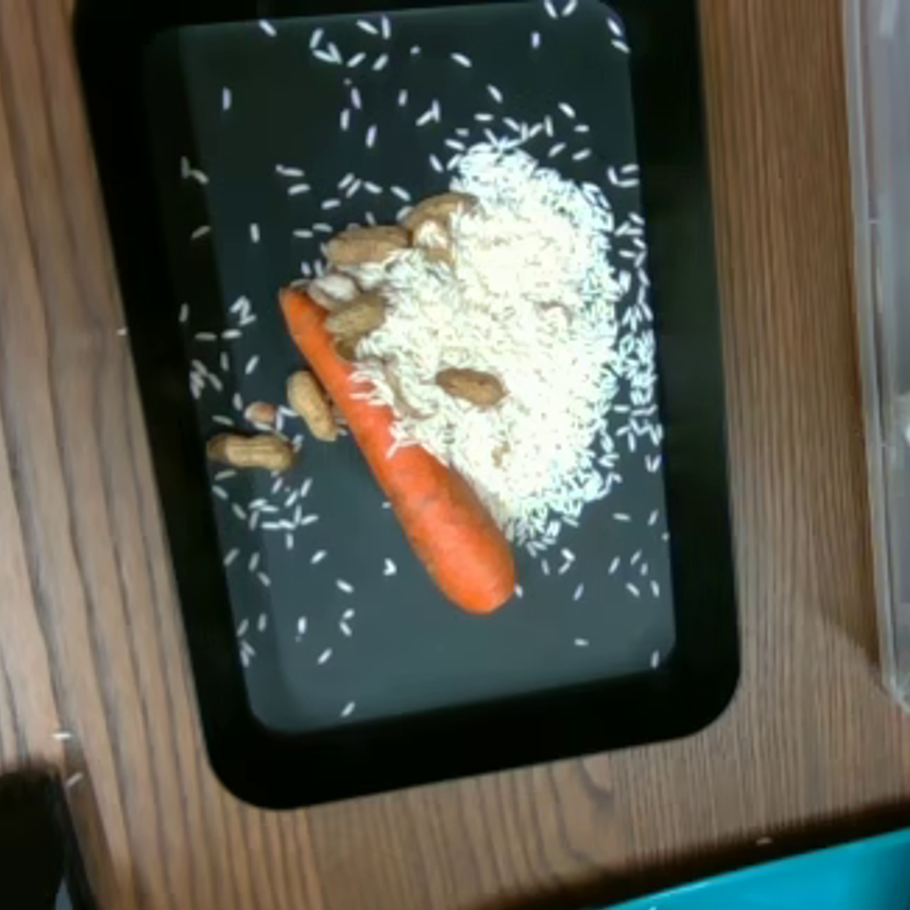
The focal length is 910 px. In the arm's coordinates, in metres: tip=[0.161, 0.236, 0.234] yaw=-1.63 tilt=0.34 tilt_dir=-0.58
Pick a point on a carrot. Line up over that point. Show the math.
Carrot: pixel (450, 528)
Where the gripper would land: (374, 494)
Offset right in the image ≈ 0.025 m
Offset up in the image ≈ -0.009 m
Image right, in the arm's axes = (cos(yaw), sin(yaw)) = (cos(-1.63), sin(-1.63)) = (-0.059, -0.998)
Image up, in the arm's axes = (-sin(yaw), cos(yaw)) = (0.998, -0.059)
Move = offset right · image right + offset up · image up = 0.025 · (-0.059, -0.998) + (-0.009) · (0.998, -0.059) = (-0.010, -0.024) m
New position = tip + move = (0.161, 0.236) + (-0.010, -0.024) = (0.151, 0.212) m
Distance to move = √((-0.010)² + (-0.024)²) = 0.026 m
Already lined up (within 0.02 m)? 0.026 ≥ 0.02, so no
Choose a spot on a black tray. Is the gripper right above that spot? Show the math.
Black tray: pixel (445, 693)
Where the gripper would land: (374, 494)
Offset right in the image ≈ 0.026 m
Offset up in the image ≈ -0.078 m
Image right, in the arm's axes = (cos(yaw), sin(yaw)) = (cos(-1.63), sin(-1.63)) = (-0.059, -0.998)
Image up, in the arm's axes = (-sin(yaw), cos(yaw)) = (0.998, -0.059)
Move = offset right · image right + offset up · image up = 0.026 · (-0.059, -0.998) + (-0.078) · (0.998, -0.059) = (-0.079, -0.021) m
New position = tip + move = (0.161, 0.236) + (-0.079, -0.021) = (0.082, 0.215) m
Distance to move = √((-0.079)² + (-0.021)²) = 0.082 m
Lined up (within 0.02 m)? 0.082 ≥ 0.02, so no
